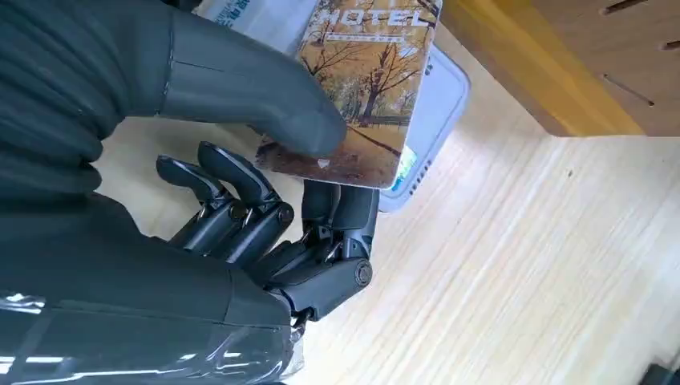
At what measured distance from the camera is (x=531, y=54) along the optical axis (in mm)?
187

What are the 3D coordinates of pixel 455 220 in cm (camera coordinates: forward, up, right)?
(24.2, -1.8, 8.0)

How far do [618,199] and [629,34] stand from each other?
205mm

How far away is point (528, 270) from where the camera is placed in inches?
10.67

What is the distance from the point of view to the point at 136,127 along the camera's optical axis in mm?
173

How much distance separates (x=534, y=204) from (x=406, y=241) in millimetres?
114

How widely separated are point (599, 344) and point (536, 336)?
0.072 meters

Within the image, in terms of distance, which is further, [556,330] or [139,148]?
[556,330]

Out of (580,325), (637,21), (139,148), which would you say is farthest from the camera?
(580,325)

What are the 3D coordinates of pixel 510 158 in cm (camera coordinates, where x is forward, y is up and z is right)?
(25.1, 2.7, 12.3)

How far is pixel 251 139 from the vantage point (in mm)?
192

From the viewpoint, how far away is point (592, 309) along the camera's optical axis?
29.6 cm

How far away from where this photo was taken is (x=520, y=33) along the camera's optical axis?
7.05 inches

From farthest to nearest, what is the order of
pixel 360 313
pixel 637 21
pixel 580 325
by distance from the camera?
1. pixel 580 325
2. pixel 360 313
3. pixel 637 21

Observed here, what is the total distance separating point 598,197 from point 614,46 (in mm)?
180

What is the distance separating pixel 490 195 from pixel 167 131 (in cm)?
21.2

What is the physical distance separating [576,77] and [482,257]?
0.133 metres

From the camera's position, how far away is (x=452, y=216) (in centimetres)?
24.0

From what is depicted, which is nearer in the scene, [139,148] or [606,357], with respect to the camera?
[139,148]

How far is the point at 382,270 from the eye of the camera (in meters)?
0.227

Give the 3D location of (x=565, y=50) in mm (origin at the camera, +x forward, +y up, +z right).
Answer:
(170, 71, 111)

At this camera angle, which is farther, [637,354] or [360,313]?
[637,354]

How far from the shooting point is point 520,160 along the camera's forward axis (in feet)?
0.834
